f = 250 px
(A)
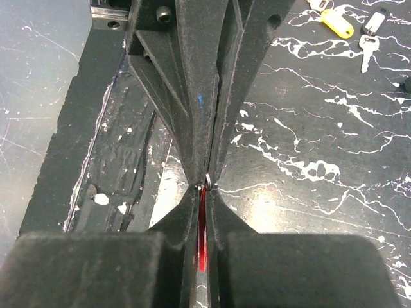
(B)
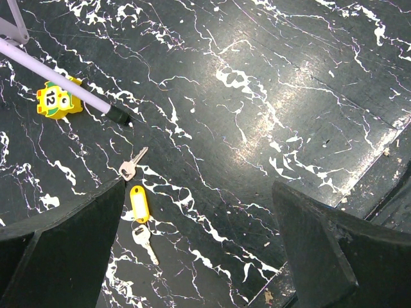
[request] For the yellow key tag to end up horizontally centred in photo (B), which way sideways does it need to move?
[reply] Right
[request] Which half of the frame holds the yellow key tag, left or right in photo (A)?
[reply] Right
